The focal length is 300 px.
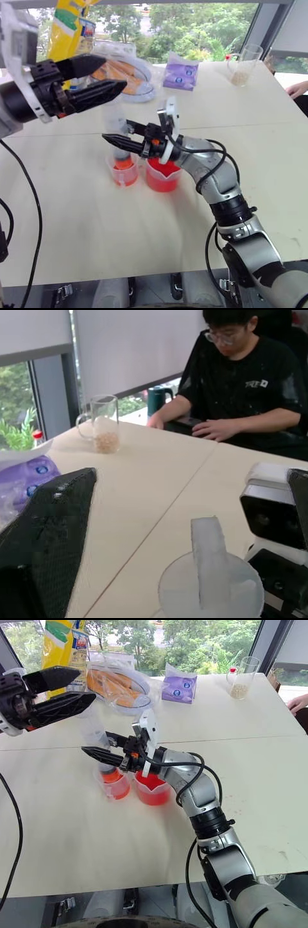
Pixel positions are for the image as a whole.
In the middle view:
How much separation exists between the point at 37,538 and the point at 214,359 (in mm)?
1156

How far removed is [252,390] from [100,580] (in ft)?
2.956

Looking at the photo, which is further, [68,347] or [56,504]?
[68,347]

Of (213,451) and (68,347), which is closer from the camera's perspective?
(213,451)

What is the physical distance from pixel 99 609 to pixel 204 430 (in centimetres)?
77.5

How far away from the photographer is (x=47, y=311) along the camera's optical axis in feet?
3.004

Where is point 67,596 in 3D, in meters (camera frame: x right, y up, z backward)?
(-0.022, -0.034, -0.076)

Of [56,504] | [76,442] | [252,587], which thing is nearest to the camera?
[56,504]

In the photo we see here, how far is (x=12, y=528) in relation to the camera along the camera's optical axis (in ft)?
0.215

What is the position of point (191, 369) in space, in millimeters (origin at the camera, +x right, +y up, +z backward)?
(152, 386, -1189)

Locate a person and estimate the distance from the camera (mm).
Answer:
(245, 374), 1053 mm

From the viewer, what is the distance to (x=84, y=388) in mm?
1122

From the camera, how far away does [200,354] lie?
115.7 centimetres

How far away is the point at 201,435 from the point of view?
3.377 ft

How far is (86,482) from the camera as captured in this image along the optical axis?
0.093 m

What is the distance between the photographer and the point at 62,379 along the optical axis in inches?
43.59

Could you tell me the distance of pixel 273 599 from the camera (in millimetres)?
165

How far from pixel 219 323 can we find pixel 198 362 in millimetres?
239
